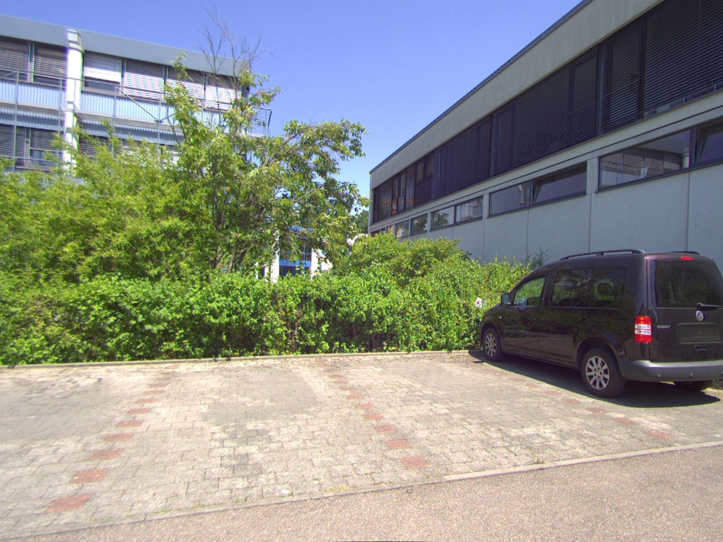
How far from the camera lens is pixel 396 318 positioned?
29.1ft

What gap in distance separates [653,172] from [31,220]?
1290 centimetres

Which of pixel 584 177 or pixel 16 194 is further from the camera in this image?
pixel 584 177

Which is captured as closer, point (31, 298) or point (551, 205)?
point (31, 298)

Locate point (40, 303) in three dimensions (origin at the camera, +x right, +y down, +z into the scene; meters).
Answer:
(-5.18, 0.51, 7.53)

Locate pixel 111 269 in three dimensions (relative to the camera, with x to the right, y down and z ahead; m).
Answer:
(-4.42, -0.02, 8.20)

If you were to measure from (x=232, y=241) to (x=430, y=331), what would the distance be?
14.4 ft

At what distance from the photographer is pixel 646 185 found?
33.9 feet

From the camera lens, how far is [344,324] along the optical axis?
8.82 m

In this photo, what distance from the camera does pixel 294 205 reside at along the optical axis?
38.5 ft

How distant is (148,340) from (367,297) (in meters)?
3.88

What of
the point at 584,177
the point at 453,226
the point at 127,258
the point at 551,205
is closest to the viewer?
the point at 127,258

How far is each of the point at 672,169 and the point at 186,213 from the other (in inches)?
424

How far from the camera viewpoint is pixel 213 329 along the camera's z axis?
320 inches

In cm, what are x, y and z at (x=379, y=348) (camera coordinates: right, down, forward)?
(37, 151, 896)

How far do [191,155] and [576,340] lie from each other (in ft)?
26.2

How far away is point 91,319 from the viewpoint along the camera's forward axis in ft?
24.5

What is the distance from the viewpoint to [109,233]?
813 centimetres

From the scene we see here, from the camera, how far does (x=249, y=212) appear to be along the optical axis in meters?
10.6

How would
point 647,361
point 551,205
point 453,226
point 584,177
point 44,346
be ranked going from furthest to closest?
point 453,226
point 551,205
point 584,177
point 44,346
point 647,361

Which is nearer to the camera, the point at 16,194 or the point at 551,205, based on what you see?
the point at 16,194

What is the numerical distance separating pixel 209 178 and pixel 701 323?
808 cm

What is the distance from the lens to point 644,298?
514 cm
